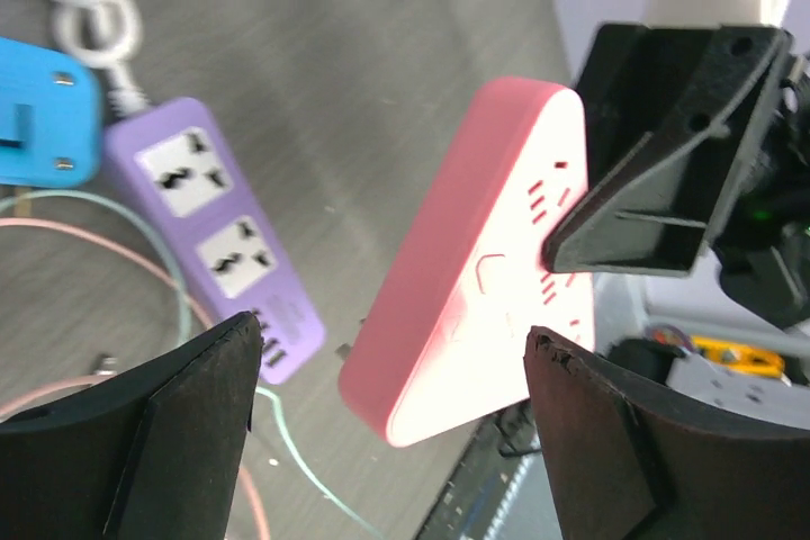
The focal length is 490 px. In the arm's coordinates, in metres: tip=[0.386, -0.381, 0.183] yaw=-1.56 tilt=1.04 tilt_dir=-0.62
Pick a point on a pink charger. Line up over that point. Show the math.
Pink charger: pixel (433, 370)
Spot straight below the gripper: (203, 288)
Offset right in the picture ≈ 0.018 m
Offset up in the picture ≈ -0.016 m
Picture right, in the arm's axes = (cos(yaw), sin(yaw)) = (cos(-1.56), sin(-1.56)) = (0.011, -1.000)
Picture up, in the arm's axes = (-sin(yaw), cos(yaw)) = (1.000, 0.011)
Move = offset right × picture right + offset up × picture up = 0.018 × (0.011, -1.000) + (-0.016) × (1.000, 0.011) = (-0.016, -0.018) m
Goal = tip + move = (0.386, -0.381) + (-0.016, -0.018) = (0.370, -0.399) m
Distance to move = √((-0.016)² + (-0.018)²) = 0.024 m
Lined up already (within 0.02 m)? 0.024 ≥ 0.02, so no
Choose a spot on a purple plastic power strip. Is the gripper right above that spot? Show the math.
Purple plastic power strip: pixel (171, 162)
Spot straight below the gripper: (203, 288)
Offset right in the picture ≈ -0.014 m
Offset up in the picture ≈ 0.062 m
Picture right, in the arm's axes = (cos(yaw), sin(yaw)) = (cos(-1.56), sin(-1.56)) = (0.011, -1.000)
Picture up, in the arm's axes = (-sin(yaw), cos(yaw)) = (1.000, 0.011)
Move = offset right × picture right + offset up × picture up = -0.014 × (0.011, -1.000) + 0.062 × (1.000, 0.011) = (0.062, 0.015) m
Goal = tip + move = (0.386, -0.381) + (0.062, 0.015) = (0.448, -0.366) m
Distance to move = √(0.062² + 0.015²) = 0.064 m
Lined up (within 0.02 m)? 0.064 ≥ 0.02, so no
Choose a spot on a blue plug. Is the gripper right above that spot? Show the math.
Blue plug: pixel (12, 92)
Spot straight below the gripper: (203, 288)
Offset right in the picture ≈ -0.071 m
Offset up in the picture ≈ 0.086 m
Picture right, in the arm's axes = (cos(yaw), sin(yaw)) = (cos(-1.56), sin(-1.56)) = (0.011, -1.000)
Picture up, in the arm's axes = (-sin(yaw), cos(yaw)) = (1.000, 0.011)
Move = offset right × picture right + offset up × picture up = -0.071 × (0.011, -1.000) + 0.086 × (1.000, 0.011) = (0.085, 0.072) m
Goal = tip + move = (0.386, -0.381) + (0.085, 0.072) = (0.471, -0.309) m
Distance to move = √(0.085² + 0.072²) = 0.111 m
Lined up (within 0.02 m)? 0.111 ≥ 0.02, so no
